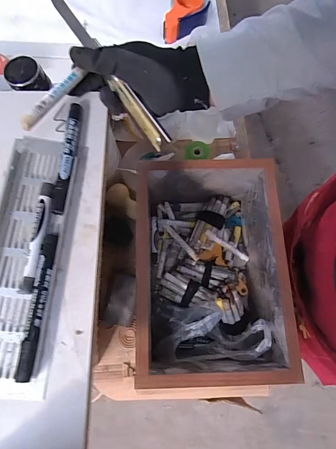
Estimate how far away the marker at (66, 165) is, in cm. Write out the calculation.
Edges: (78, 103), (56, 214)
True span across the line of sight: about 11.9 cm
Apparent span = sqrt((78 - 56)^2 + (214 - 103)^2) = 113 px
Focal length: about 300 px
Distance from the camera = focal length * true span / apparent span = 300 * 11.9 / 113 = 31.6 cm
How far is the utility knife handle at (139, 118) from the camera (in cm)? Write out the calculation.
Edges: (110, 77), (161, 149)
True span across the line of sight: about 10.1 cm
Apparent span = sqrt((161 - 110)^2 + (149 - 77)^2) = 88 px
Distance from the camera = focal length * true span / apparent span = 300 * 10.1 / 88 = 34.4 cm
